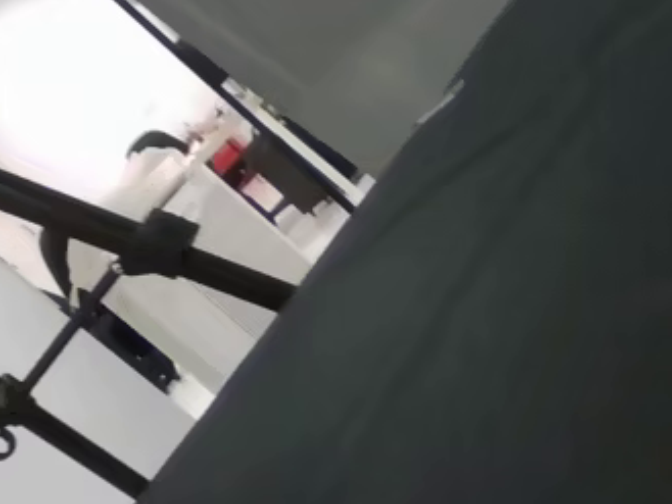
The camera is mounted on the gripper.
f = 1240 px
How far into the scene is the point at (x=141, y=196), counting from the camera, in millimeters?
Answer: 2743 millimeters
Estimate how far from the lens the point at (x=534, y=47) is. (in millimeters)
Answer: 667 millimeters
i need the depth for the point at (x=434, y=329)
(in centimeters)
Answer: 42 centimeters
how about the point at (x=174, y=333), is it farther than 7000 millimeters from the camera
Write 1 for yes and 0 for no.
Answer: 0
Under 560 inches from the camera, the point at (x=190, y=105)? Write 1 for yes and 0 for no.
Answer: 1
